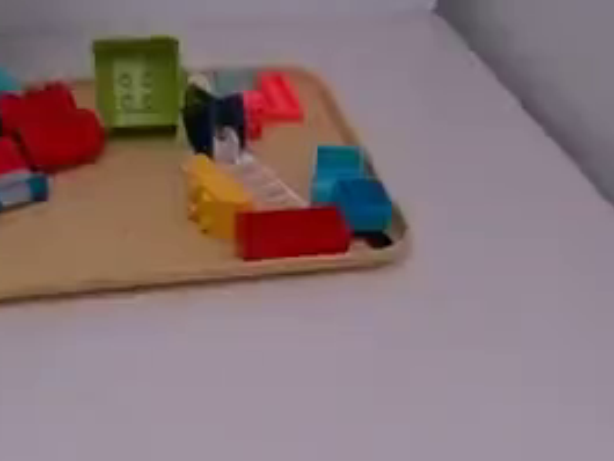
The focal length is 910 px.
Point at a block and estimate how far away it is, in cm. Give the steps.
Pixel: (313, 230)
Endpoints: (236, 236), (349, 229)
Size in the image = sqrt((349 - 236)**2 + (236 - 229)**2) = 113 px
Actual size ~ 6.8 cm
Distance = focal length * actual size / size in the image = 910 * 6.8 / 113 = 54.8 cm
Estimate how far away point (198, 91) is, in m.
0.673
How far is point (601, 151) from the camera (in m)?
0.661
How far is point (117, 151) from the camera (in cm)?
65.3
